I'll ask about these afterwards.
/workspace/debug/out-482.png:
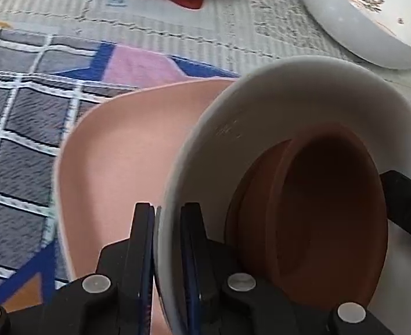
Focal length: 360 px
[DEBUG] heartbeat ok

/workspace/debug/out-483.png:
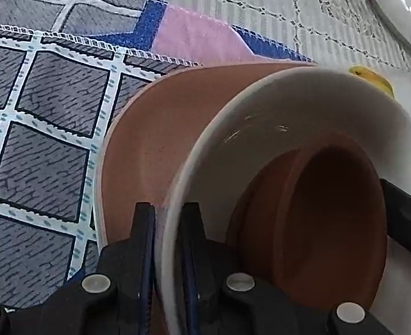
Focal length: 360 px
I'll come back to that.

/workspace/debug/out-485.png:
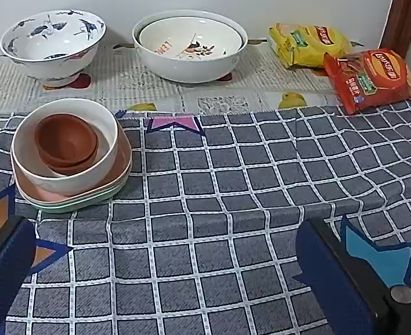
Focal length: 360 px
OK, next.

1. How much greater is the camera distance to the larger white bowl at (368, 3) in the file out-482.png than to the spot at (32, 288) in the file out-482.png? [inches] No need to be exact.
8
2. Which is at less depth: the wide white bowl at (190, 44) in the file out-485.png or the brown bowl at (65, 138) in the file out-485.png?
brown bowl
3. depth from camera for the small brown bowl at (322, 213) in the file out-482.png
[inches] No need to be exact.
5
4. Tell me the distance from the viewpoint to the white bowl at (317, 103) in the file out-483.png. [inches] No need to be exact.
5
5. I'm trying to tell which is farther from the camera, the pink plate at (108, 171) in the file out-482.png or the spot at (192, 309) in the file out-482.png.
pink plate at (108, 171) in the file out-482.png
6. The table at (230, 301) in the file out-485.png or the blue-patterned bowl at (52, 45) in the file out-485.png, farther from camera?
blue-patterned bowl
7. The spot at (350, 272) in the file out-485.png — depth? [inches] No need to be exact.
4
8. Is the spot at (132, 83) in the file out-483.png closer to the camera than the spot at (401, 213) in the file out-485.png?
Yes.
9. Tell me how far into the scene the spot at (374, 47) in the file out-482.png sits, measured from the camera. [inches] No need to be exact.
11
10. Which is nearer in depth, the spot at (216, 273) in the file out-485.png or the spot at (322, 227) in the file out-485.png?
spot at (322, 227) in the file out-485.png
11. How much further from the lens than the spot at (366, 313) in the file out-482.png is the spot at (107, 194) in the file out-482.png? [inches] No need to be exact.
5
